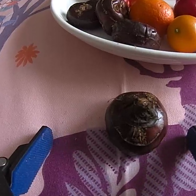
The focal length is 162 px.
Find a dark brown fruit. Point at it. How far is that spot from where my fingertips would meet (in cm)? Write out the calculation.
Where the fingertips would meet: pixel (118, 125), depth: about 13.1 cm
Dark brown fruit: pixel (136, 121), depth: about 9.2 cm
Forward = object depth - fingertip depth = 9.2 - 13.1 = -3.9 cm
Right of the fingertips: about 1.0 cm
Down from the fingertips: about -1.2 cm
Total distance = sqrt(forward^2 + right^2 + down^2) = sqrt((-3.9)^2 + 1.0^2 + (-1.2)^2) = 4.2 cm
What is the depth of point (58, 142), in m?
0.108
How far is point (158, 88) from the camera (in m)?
0.135
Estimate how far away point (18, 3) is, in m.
0.248
